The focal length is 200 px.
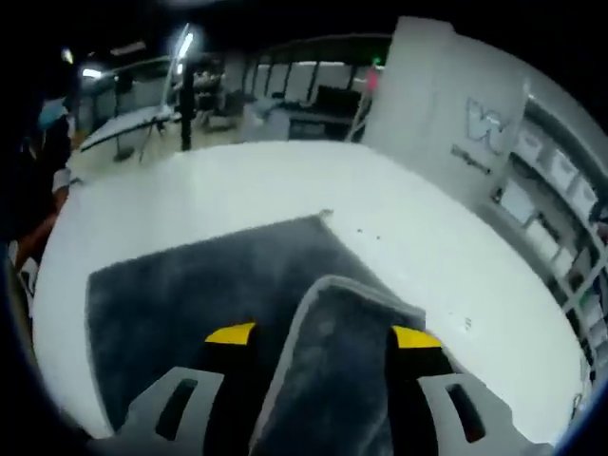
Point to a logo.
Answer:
[484,123]

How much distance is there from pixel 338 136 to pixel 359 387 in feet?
8.927

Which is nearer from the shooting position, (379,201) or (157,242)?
(157,242)

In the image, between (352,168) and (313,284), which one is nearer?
(313,284)

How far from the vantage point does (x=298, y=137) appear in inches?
80.64

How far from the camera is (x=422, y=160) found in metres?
2.126

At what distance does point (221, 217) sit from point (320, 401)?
27.0 centimetres

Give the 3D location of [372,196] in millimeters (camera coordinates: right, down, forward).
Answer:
(135, -99, 454)

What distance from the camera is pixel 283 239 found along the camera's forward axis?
24.4cm

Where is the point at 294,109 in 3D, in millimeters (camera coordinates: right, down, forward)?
(-227, -1425, 1895)

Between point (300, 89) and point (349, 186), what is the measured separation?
4327 millimetres

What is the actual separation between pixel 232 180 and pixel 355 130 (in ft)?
8.655

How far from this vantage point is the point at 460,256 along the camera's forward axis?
348mm

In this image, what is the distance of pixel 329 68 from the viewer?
2.844 m

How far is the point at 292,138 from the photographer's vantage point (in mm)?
2003

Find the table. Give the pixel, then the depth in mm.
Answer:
[285,180], 418 mm

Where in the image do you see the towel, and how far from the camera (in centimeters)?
[190, 285], 16.3 centimeters

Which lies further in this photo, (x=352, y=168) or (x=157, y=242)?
(x=352, y=168)

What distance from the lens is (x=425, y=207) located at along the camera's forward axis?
493mm

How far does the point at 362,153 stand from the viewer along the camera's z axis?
78.5 cm
